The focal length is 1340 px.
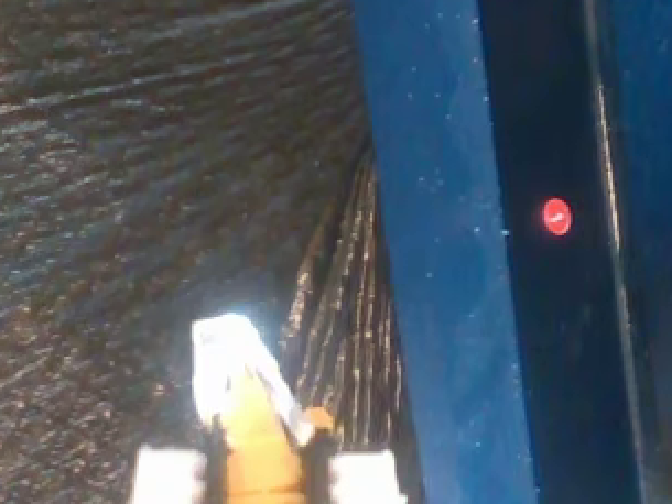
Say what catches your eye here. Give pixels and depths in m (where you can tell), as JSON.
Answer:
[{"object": "clear plug", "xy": [234, 364]}, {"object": "red light", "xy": [554, 221], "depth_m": 0.393}]

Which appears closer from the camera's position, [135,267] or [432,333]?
[135,267]

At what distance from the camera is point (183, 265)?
29.9cm

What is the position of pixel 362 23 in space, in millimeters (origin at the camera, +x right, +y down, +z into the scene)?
(7, -64, 373)

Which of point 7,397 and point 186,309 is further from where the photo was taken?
point 186,309

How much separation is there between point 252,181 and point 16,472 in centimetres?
8.4

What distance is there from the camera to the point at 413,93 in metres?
0.39

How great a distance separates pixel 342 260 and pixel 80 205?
0.07 meters

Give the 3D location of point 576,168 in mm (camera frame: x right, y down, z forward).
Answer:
(68, -24, 384)

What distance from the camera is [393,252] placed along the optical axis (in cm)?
38.0

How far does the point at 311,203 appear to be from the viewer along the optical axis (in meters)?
0.32

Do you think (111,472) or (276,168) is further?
(276,168)

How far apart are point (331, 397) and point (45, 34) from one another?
110mm

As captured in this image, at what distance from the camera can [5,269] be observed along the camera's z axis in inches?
10.80

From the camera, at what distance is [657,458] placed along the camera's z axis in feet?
1.28

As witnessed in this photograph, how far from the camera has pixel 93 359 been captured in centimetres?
28.6

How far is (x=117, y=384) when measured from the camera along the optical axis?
0.952 ft

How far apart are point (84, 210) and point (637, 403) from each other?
17.9 cm
